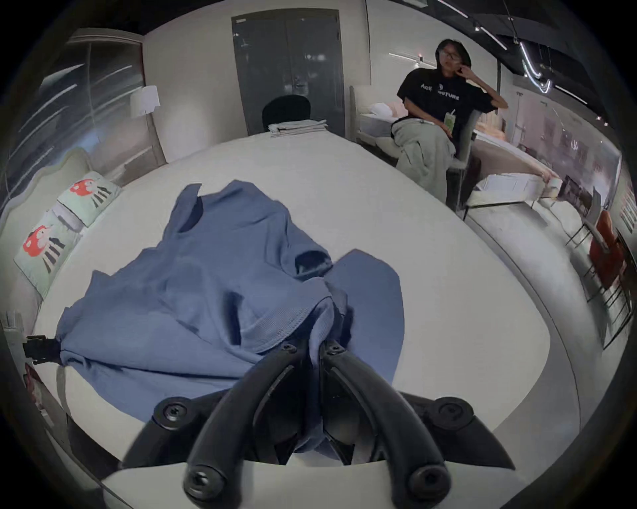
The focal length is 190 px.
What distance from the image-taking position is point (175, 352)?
12.2 centimetres

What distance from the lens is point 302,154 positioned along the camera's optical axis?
53.9 cm

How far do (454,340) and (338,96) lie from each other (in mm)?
3154

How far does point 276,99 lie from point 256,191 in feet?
6.080

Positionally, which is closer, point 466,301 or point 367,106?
point 466,301

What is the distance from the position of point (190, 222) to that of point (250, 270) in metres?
0.187

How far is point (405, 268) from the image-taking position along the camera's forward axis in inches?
8.15

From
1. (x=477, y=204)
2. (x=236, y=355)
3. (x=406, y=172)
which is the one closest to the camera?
(x=236, y=355)

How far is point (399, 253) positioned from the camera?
0.738 feet

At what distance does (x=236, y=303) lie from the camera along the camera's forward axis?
17.1 centimetres

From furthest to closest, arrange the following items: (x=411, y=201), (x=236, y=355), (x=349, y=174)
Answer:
(x=349, y=174) > (x=411, y=201) > (x=236, y=355)

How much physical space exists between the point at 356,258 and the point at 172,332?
0.702ft

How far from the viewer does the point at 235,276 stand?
194 millimetres

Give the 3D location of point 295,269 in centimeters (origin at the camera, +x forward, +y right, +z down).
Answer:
(19.9, -2.5, 1.5)

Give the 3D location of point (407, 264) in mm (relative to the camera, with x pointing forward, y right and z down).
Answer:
(211, 107, 11)

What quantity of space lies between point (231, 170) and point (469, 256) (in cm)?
60.9

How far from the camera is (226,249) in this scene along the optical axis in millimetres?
226

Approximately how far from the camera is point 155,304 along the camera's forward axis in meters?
0.168

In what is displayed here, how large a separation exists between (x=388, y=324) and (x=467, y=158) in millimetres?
1134

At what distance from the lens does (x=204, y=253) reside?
224 millimetres

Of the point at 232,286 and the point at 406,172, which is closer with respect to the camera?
the point at 232,286

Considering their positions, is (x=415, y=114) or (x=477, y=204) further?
(x=477, y=204)

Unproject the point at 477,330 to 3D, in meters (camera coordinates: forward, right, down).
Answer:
(0.142, 0.168, 0.080)
